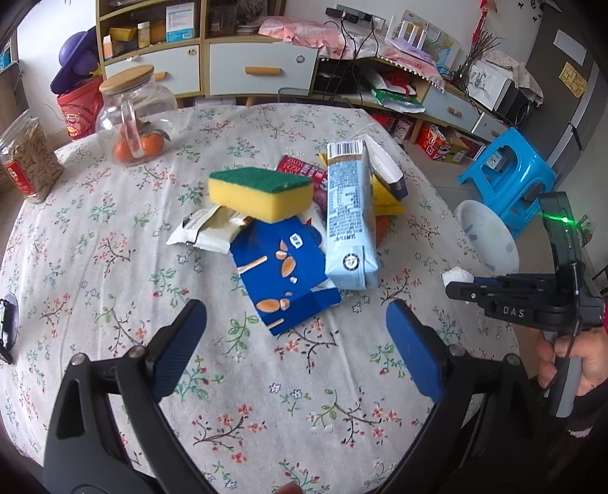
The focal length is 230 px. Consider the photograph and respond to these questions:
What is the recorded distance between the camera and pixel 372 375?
175 mm

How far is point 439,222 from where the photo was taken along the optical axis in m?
0.299

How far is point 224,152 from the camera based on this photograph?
30.6 cm

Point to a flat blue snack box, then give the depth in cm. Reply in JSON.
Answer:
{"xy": [285, 274], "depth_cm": 19.1}

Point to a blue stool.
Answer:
[509, 175]

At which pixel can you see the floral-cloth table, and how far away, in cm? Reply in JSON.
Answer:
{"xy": [114, 266], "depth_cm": 18.6}

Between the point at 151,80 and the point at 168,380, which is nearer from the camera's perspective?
the point at 168,380

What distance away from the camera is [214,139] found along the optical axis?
319 mm

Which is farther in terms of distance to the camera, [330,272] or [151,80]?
[151,80]

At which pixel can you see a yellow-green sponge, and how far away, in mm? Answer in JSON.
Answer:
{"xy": [262, 192], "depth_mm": 173}

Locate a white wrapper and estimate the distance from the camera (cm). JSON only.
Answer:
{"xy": [201, 232], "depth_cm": 19.1}

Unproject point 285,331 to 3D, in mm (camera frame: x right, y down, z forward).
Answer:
(-8, 80, 190)

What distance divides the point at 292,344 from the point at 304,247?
8.4 cm

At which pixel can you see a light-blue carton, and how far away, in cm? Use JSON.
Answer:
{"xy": [352, 217], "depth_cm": 15.2}

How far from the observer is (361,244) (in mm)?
143

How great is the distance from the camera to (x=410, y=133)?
1.068m

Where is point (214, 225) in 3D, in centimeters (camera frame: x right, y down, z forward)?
(-7.2, -1.2, 20.1)

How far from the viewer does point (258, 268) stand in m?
0.197

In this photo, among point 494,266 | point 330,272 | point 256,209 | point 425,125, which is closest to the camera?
point 330,272

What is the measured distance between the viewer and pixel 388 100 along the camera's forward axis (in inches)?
31.47

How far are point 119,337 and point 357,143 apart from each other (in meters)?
0.272

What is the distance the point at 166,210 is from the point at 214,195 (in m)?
0.071

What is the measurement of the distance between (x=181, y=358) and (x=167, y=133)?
0.342m
